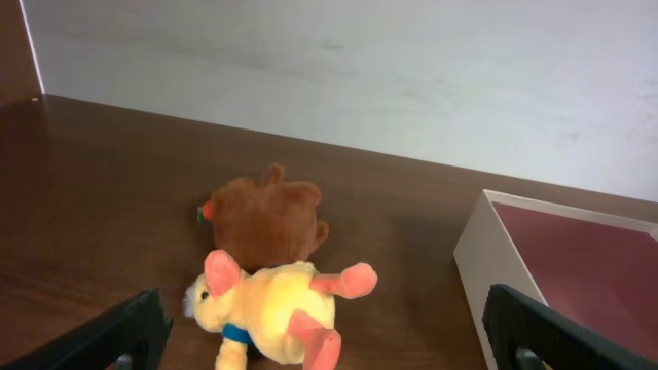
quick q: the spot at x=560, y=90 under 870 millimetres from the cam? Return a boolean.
True

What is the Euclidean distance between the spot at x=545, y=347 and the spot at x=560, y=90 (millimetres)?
About 625 millimetres

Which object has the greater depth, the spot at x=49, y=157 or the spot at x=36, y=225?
The spot at x=49, y=157

